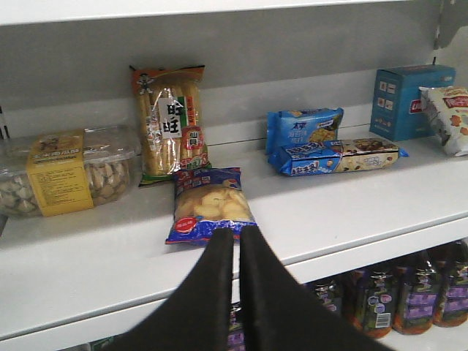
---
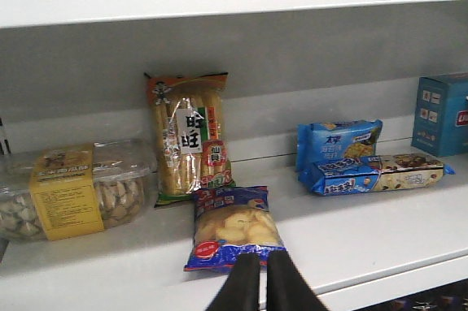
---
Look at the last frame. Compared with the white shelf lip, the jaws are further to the right in the image.
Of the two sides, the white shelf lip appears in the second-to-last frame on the left.
